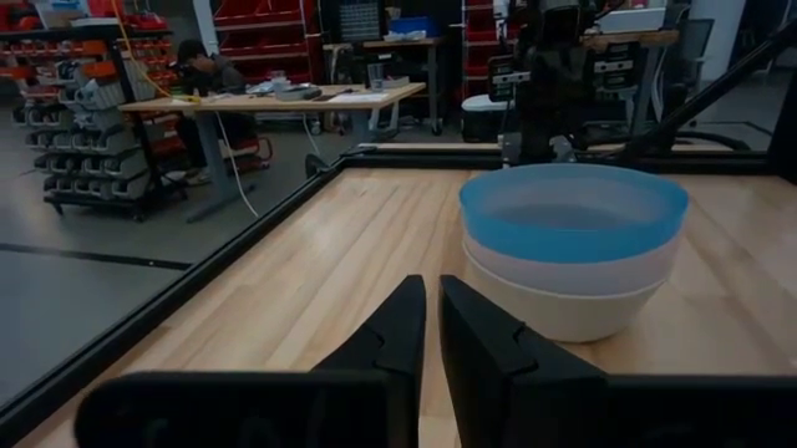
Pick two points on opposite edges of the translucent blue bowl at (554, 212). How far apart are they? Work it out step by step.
Actual size: about 15.2 cm
Opposite edges: (462, 213), (685, 213)
Size in pixels = 685 - 462 = 223 px
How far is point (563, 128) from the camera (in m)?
0.688
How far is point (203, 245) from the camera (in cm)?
231.7
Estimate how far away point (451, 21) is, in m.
3.924
